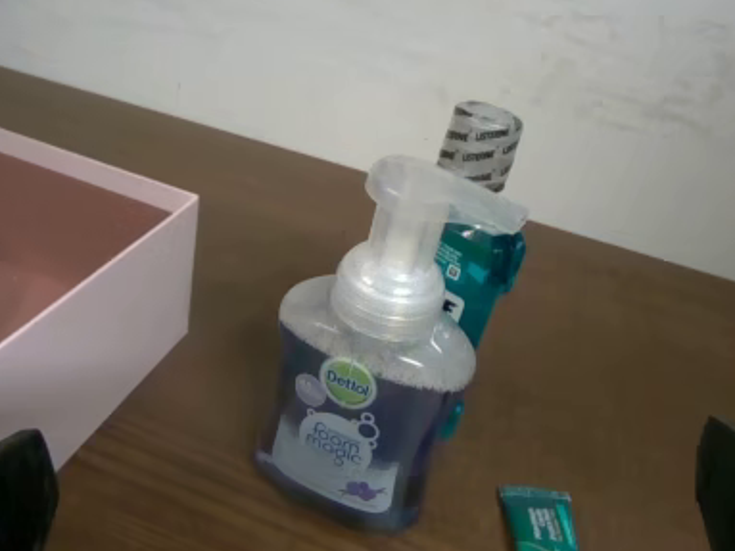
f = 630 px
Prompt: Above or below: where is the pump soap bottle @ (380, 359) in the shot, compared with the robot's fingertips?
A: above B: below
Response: A

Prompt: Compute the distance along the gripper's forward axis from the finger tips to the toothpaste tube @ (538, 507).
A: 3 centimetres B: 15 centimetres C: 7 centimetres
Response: B

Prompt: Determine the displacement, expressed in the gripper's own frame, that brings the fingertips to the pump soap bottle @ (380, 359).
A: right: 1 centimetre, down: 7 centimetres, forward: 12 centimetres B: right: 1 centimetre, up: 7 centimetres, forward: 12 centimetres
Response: A

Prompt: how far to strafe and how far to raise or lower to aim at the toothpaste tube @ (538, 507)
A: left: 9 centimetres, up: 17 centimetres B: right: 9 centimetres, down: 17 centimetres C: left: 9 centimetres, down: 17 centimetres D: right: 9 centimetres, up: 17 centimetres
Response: B

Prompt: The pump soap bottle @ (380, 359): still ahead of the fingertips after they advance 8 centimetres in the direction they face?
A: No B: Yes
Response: B

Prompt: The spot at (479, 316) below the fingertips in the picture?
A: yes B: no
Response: B

